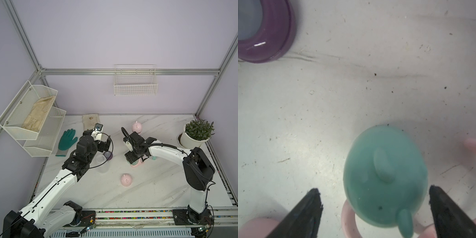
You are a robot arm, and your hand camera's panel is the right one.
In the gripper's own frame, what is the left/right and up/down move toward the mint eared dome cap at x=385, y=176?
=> Right by 6 mm, up by 13 mm.
